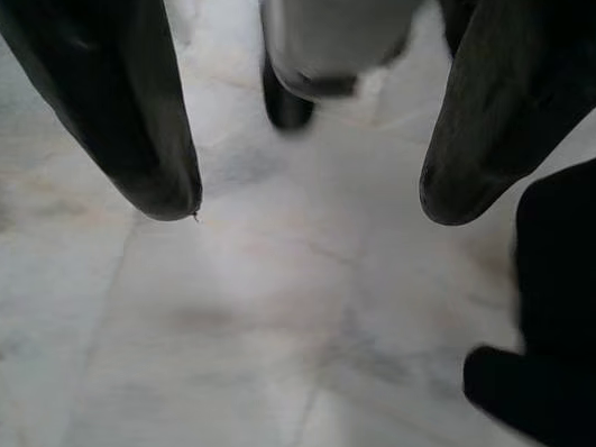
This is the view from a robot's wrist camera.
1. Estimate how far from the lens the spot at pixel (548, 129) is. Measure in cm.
~6.6 centimeters
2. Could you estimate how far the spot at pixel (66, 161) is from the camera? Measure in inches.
~23.3 inches
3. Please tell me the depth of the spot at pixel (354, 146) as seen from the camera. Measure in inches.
~24.4 inches
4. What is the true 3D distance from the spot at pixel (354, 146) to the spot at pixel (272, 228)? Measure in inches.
~6.3 inches
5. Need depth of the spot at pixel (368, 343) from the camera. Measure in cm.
~62.9 centimeters
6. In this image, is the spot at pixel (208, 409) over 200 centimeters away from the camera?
No
